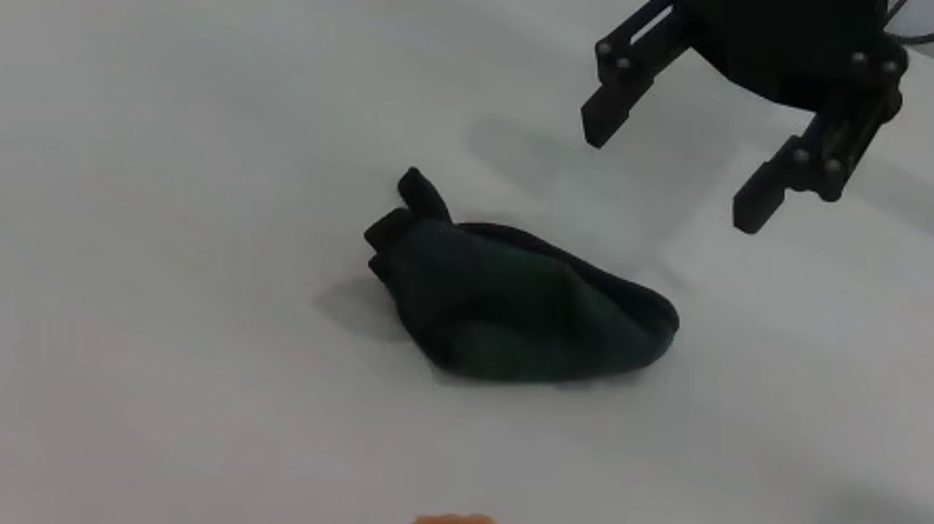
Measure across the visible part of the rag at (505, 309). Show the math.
Actual span ≈ 11.7 cm
Endpoints: (365, 236), (628, 373)
Apparent span = sqrt((628 - 365)^2 + (373 - 236)^2) = 297 px
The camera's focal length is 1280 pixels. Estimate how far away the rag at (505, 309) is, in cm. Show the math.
Depth = focal length * actual span / apparent span = 1280 * 11.7 / 297 = 50.4 cm
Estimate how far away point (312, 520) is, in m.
0.407
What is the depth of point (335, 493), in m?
0.420
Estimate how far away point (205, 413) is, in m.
0.432
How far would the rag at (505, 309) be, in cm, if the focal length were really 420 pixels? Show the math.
Depth = focal length * actual span / apparent span = 420 * 11.7 / 297 = 16.5 cm
